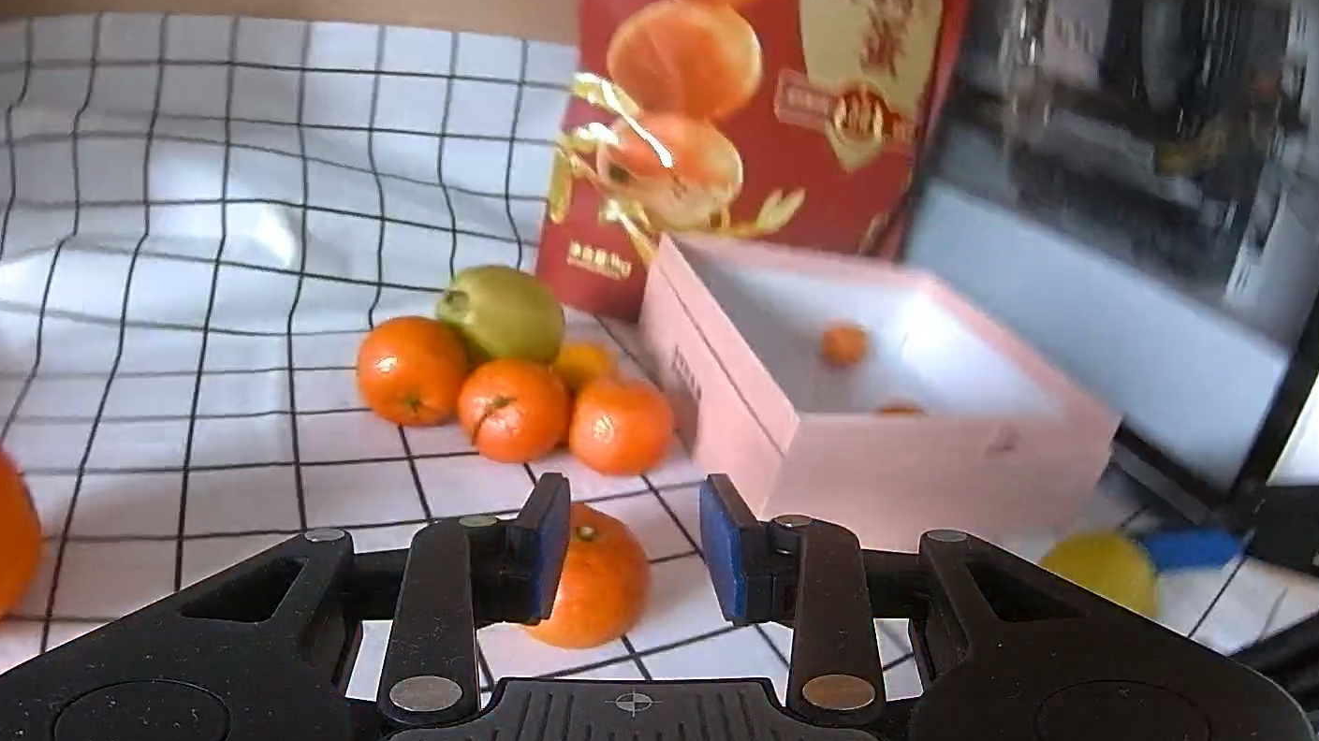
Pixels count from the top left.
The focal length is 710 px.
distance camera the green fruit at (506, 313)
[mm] 312 millimetres
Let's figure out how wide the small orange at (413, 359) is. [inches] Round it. 2 inches
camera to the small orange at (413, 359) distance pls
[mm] 280 millimetres
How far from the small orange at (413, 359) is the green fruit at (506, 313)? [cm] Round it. 5 centimetres
